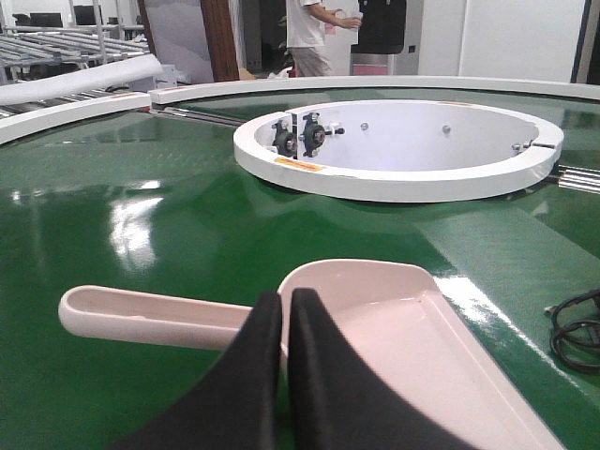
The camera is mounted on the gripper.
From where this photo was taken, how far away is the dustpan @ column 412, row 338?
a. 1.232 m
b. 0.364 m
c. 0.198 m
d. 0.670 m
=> b. 0.364 m
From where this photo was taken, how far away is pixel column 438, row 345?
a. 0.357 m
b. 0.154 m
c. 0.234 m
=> a. 0.357 m
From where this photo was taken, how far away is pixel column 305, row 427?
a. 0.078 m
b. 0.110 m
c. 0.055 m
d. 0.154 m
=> a. 0.078 m
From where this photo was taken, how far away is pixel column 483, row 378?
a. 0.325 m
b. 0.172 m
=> a. 0.325 m
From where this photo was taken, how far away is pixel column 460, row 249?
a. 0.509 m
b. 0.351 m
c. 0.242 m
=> a. 0.509 m
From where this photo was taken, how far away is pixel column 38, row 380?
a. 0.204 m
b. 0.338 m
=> b. 0.338 m
